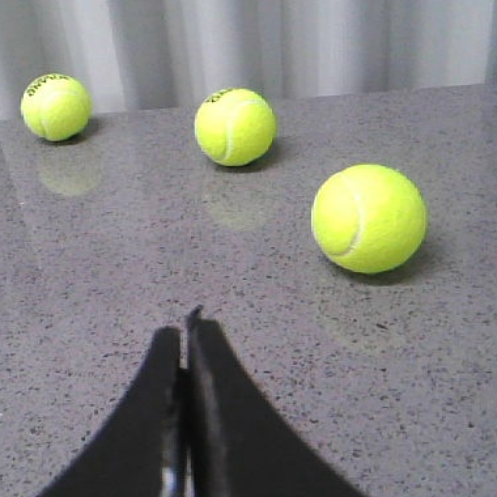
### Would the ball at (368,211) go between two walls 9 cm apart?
Yep

